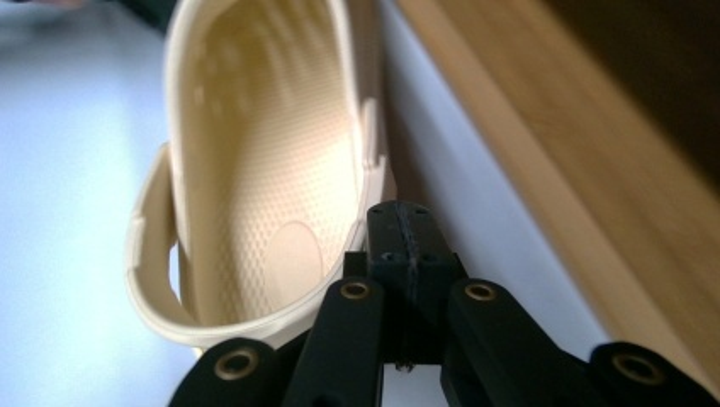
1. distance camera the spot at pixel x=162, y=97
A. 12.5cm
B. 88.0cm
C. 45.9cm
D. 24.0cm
D. 24.0cm
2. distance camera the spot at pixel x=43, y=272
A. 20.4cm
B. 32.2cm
A. 20.4cm
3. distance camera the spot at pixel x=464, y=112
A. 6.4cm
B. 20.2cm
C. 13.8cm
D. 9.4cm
B. 20.2cm
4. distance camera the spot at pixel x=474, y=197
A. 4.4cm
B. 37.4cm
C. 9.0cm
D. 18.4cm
D. 18.4cm
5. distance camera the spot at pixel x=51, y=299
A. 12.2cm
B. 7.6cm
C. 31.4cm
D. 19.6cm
D. 19.6cm
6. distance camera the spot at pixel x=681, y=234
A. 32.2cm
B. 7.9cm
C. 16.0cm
C. 16.0cm
